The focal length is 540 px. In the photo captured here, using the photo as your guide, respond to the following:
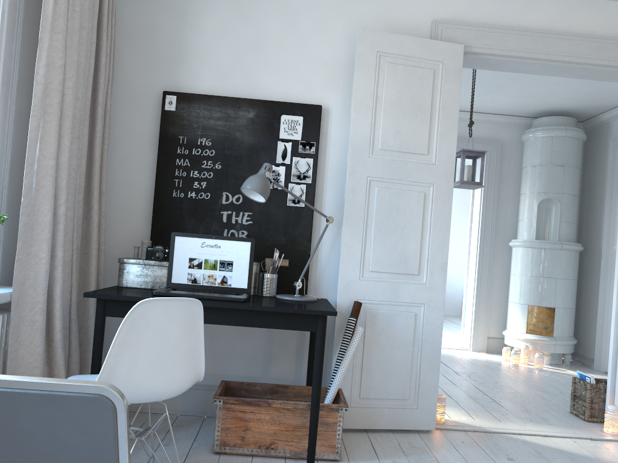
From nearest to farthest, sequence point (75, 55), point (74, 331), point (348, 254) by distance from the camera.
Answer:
point (75, 55) → point (74, 331) → point (348, 254)

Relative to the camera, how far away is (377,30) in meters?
3.13

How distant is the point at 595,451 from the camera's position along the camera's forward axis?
311cm

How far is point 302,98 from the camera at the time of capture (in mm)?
3264

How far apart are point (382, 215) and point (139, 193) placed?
4.78ft

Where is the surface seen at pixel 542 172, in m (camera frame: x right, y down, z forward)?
(2.58, -0.76, 5.91)

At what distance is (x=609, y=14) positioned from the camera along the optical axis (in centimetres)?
336

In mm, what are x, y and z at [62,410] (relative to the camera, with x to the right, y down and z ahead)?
(-384, 265, 834)

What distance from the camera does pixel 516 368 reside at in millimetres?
5486

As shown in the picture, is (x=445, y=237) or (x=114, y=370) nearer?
(x=114, y=370)

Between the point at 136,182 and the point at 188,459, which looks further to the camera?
the point at 136,182

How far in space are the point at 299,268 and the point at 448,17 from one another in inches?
71.1

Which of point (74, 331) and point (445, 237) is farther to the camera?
point (445, 237)

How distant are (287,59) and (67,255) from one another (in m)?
1.71

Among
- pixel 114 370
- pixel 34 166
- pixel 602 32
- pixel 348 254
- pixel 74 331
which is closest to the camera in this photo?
pixel 114 370

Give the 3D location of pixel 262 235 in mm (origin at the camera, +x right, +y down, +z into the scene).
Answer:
(-278, -35, 3183)

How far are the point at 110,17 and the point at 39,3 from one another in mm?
415

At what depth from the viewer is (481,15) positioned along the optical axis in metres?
3.32

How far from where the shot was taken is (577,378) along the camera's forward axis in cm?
386

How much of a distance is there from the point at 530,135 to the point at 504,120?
1.44 feet

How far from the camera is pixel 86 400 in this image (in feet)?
2.73

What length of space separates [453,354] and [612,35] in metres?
3.70

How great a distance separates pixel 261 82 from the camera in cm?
325
